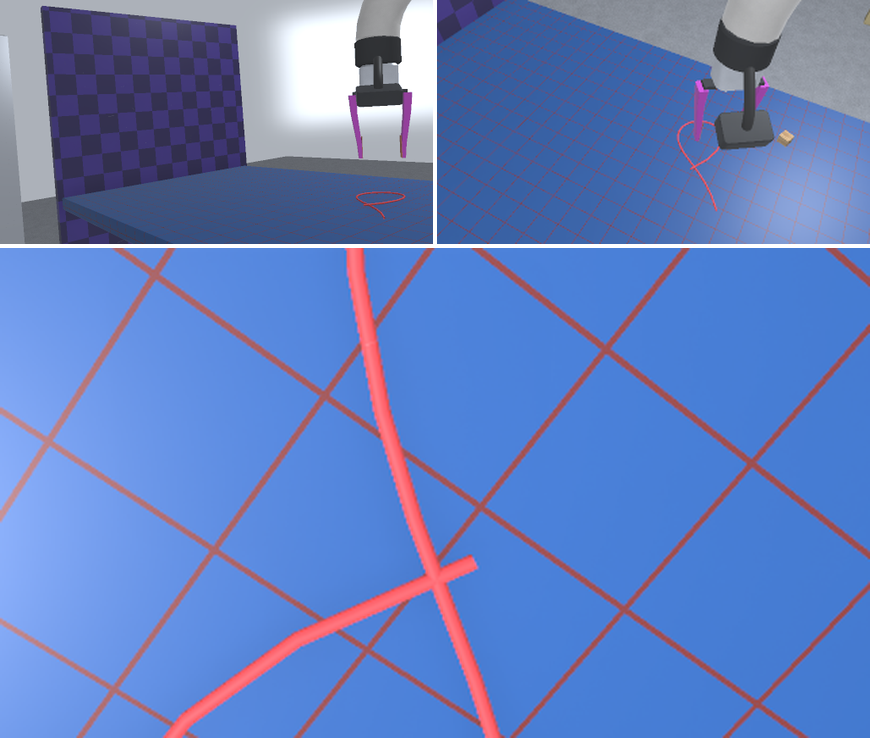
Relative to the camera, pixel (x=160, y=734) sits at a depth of 19.0 centimetres.
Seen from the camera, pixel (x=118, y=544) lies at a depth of 17.8 centimetres.
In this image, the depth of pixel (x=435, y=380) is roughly 17.7 centimetres.
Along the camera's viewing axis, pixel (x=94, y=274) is 16.5 centimetres out.
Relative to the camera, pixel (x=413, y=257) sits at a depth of 17.1 centimetres.
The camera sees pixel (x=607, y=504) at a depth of 18.7 centimetres.
